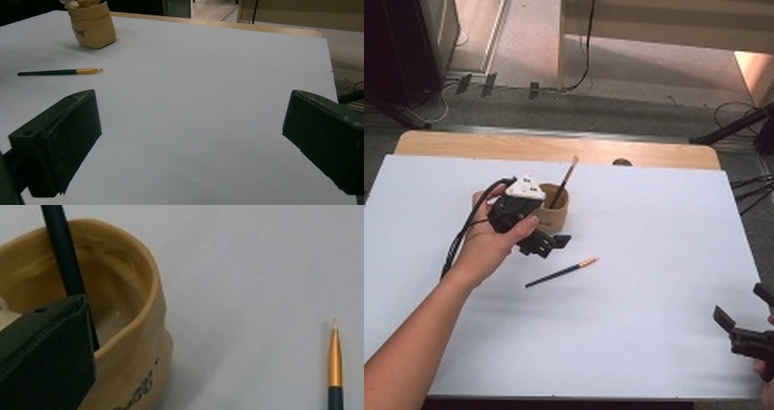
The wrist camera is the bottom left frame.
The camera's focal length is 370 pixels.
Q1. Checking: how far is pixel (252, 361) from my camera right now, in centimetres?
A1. 20.6

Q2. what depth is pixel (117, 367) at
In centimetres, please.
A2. 13.8

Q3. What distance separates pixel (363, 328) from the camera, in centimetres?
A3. 21.4

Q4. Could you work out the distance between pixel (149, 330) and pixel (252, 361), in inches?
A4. 3.3

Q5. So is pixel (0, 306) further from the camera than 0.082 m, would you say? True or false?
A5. true

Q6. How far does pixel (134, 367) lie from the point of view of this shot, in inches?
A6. 5.8

